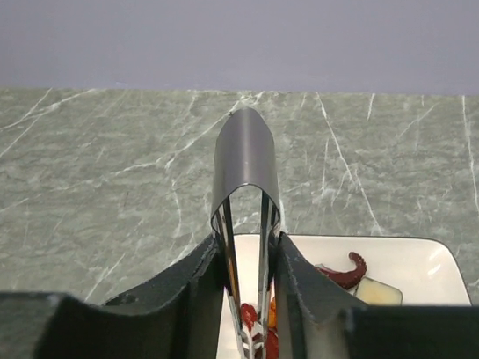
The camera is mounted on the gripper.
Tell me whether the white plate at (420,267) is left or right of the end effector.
Right.
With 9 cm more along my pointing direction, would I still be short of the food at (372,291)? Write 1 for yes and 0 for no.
0
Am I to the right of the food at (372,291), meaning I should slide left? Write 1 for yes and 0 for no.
0
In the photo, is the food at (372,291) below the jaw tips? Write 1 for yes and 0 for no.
1.
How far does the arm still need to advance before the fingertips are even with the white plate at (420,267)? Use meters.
About 0.093 m.
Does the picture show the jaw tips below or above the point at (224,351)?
Above.
